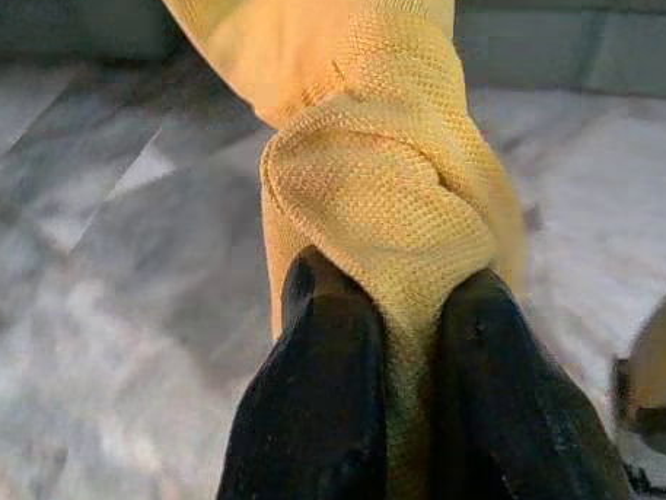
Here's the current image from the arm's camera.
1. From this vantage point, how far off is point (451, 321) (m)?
~0.07 meters.
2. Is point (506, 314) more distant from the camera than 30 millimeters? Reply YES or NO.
YES.
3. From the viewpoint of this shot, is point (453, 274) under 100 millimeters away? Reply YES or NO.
YES.
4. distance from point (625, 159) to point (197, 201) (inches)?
~28 inches.
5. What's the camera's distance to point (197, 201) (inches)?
~41 inches.
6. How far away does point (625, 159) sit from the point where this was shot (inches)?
~36 inches.
